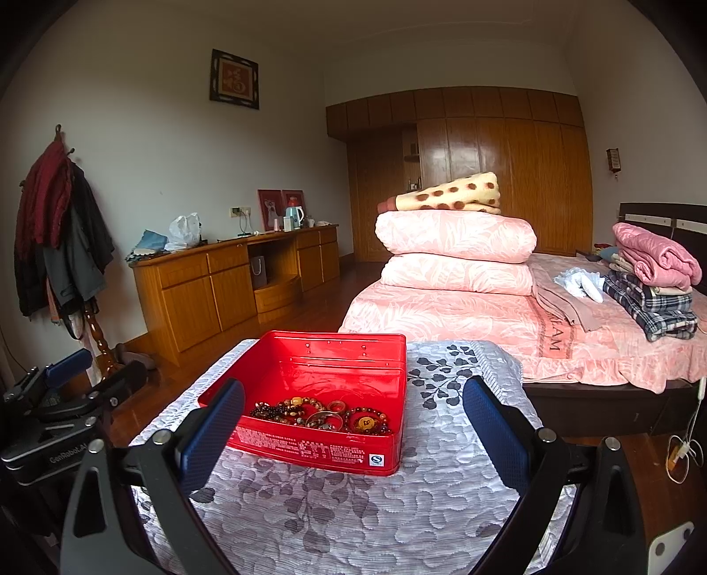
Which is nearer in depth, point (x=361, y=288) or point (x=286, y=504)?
Point (x=286, y=504) is closest.
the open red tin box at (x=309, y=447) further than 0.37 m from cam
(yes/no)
no
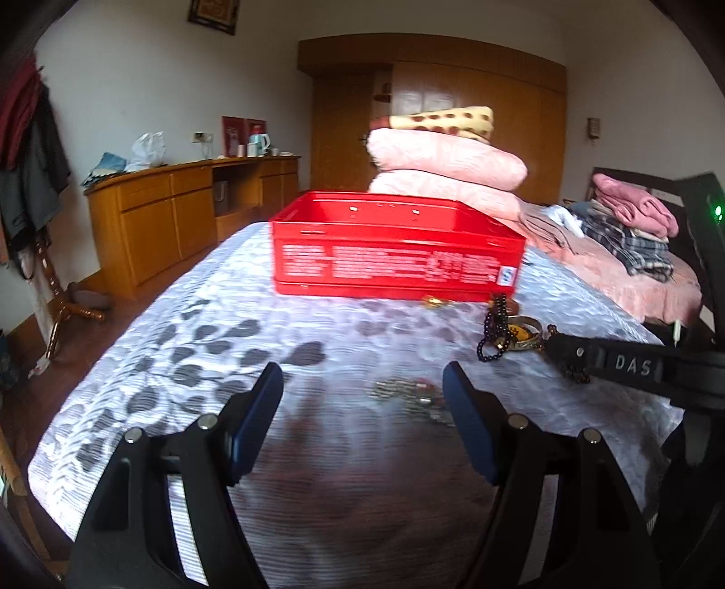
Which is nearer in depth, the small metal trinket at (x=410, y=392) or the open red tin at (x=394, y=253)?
The small metal trinket is closest.
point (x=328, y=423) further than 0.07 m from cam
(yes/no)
yes
